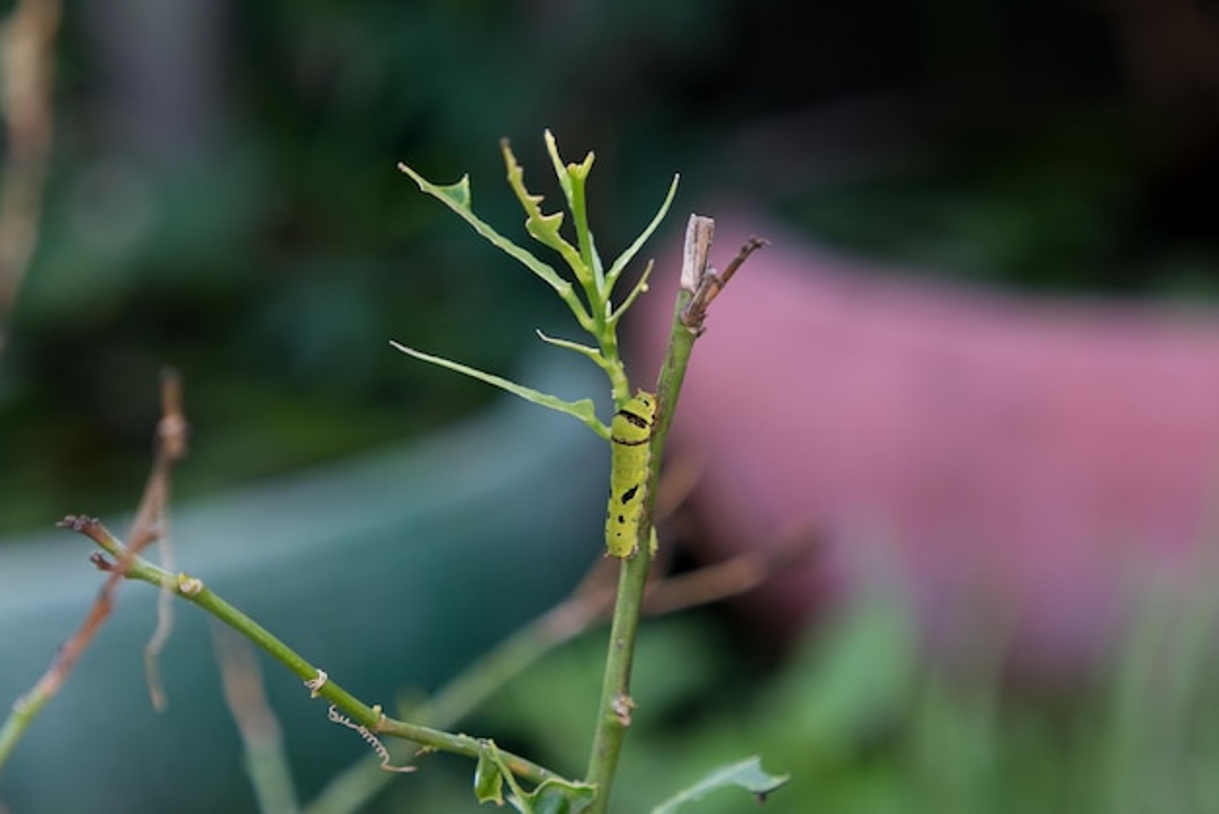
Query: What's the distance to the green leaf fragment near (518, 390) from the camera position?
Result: Approximately 44.0 cm.
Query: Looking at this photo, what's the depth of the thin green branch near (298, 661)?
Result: Approximately 43.0 cm.
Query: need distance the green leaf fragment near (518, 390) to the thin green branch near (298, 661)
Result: Approximately 6.8 cm.
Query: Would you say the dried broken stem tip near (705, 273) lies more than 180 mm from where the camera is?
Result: Yes.
